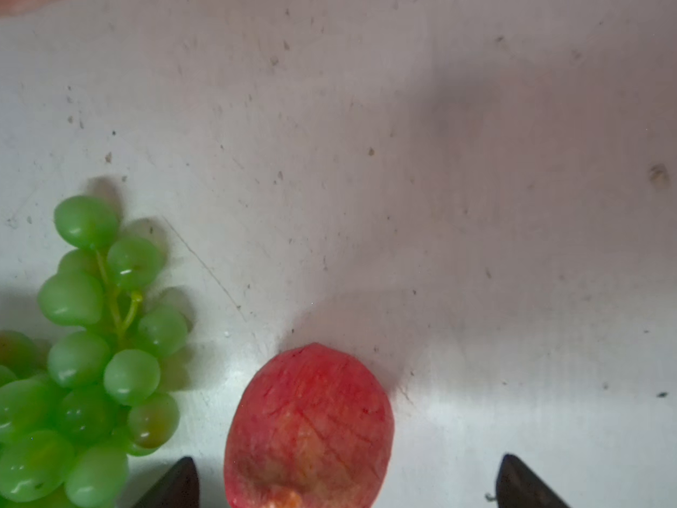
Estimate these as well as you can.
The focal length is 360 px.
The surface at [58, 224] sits 13.2 centimetres from the camera.
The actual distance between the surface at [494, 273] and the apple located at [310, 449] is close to 8.2 centimetres.
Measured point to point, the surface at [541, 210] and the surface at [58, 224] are 16.9 centimetres apart.
